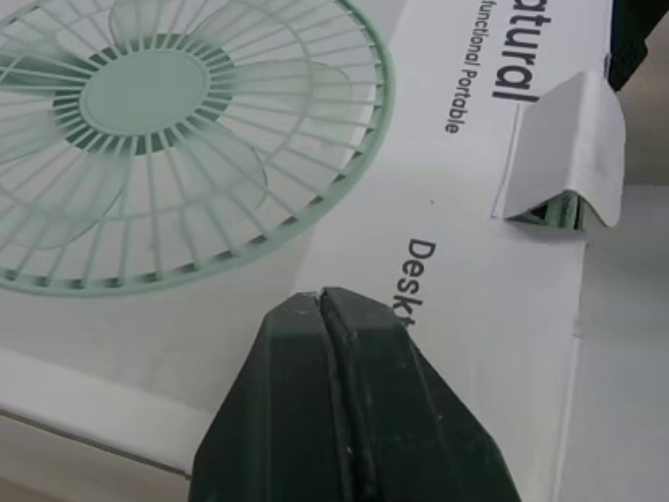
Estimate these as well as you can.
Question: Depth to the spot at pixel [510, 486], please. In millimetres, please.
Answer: roughly 63 millimetres

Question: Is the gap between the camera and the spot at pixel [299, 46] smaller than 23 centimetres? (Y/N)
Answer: Y

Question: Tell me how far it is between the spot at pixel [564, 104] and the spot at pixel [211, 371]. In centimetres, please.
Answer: roughly 8.8 centimetres

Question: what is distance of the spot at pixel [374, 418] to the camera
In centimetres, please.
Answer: roughly 6.5 centimetres

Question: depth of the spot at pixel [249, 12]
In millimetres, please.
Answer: roughly 171 millimetres

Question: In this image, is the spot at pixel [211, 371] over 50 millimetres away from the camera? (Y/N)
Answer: Y

